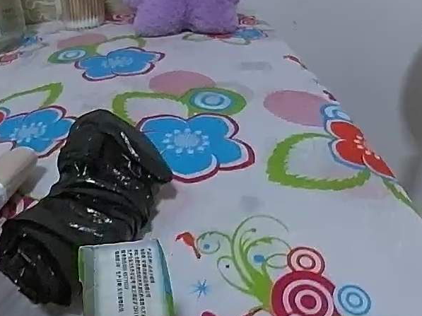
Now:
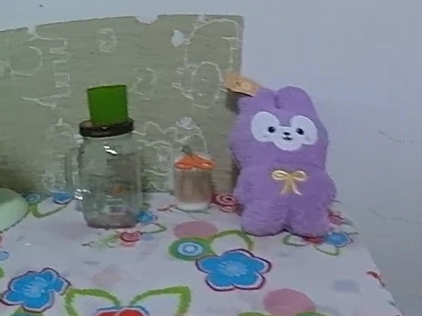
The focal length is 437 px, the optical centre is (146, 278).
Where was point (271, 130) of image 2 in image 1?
out of view
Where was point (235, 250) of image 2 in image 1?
[124, 49]
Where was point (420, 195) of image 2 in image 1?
[352, 6]
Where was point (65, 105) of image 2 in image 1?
out of view
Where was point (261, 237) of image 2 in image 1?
[157, 37]
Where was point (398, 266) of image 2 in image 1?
[335, 85]
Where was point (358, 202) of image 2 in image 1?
[278, 13]
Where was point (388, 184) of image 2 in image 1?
out of view
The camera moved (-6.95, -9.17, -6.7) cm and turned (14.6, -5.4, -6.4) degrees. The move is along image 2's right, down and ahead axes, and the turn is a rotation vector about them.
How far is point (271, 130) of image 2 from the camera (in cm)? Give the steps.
In image 1: out of view, so can't triangulate
Depth ≈ 53.5 cm
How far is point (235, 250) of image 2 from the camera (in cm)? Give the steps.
In image 1: (124, 49)
Lens distortion: too large to triangulate
Depth ≈ 51.6 cm
